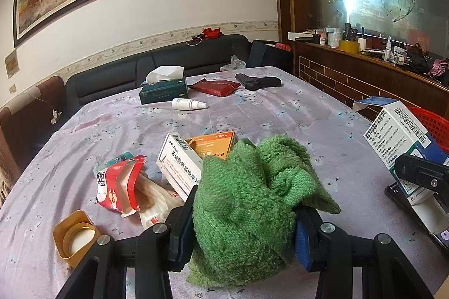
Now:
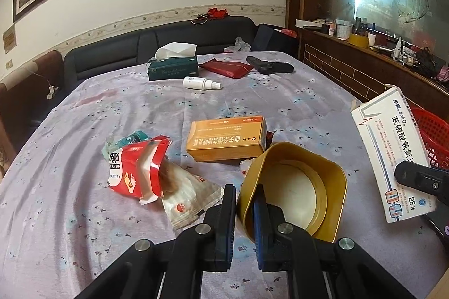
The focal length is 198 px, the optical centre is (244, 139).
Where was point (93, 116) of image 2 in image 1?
[89, 139]
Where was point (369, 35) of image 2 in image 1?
[359, 39]
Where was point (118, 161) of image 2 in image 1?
[103, 179]
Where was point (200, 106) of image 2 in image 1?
[186, 126]
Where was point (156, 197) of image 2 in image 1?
[134, 211]
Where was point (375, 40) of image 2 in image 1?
[366, 44]
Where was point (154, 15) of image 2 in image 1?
[150, 39]
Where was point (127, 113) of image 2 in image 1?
[119, 135]
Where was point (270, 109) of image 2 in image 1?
[252, 124]
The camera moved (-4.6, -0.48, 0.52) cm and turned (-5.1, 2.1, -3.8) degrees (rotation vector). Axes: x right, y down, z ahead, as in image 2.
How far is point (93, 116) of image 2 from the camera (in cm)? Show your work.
Match in image 1: (89, 139)
Lens distortion: too large to triangulate
Estimated depth ≈ 36.4 cm
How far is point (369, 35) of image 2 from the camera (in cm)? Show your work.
Match in image 1: (359, 39)
Lens distortion: too large to triangulate
Estimated depth ≈ 75.9 cm
